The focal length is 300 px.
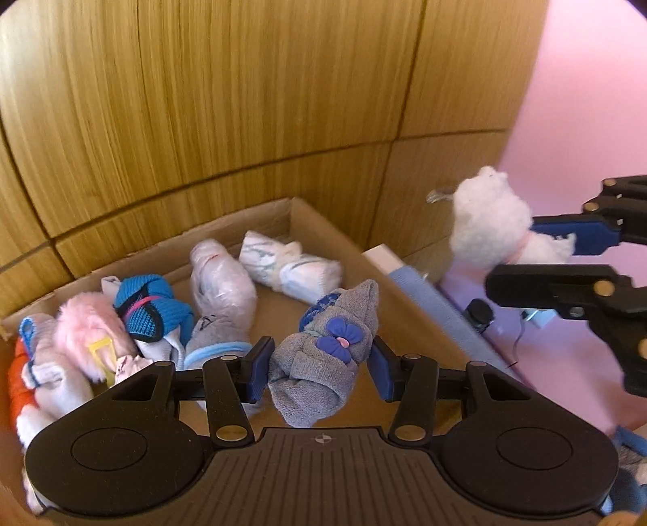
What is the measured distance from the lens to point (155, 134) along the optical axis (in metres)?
0.15

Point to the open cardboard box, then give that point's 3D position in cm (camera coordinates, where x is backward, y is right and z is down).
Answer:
(319,218), at (-24.2, -0.4, -4.5)

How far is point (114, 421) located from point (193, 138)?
173 mm

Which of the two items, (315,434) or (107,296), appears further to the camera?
(107,296)

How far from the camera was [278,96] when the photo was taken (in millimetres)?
175

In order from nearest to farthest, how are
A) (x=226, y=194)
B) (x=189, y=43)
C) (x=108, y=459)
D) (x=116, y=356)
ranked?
(x=108, y=459) → (x=189, y=43) → (x=116, y=356) → (x=226, y=194)

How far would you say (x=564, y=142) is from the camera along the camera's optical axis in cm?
36.0

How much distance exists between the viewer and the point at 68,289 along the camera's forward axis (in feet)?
0.59

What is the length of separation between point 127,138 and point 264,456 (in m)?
0.19

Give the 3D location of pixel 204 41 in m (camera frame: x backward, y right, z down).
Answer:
(-0.126, -0.068, -0.133)

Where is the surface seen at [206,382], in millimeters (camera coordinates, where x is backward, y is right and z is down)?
(-83, -36, 33)

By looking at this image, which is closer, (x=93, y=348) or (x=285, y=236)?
(x=93, y=348)

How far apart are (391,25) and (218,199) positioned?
0.615ft

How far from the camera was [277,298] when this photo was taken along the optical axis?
0.24 meters

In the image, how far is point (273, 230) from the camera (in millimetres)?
252

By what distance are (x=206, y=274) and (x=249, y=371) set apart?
12.3 centimetres

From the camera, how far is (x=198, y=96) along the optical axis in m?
0.15

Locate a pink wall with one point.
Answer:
(586, 101)

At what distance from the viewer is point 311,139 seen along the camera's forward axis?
21.5cm
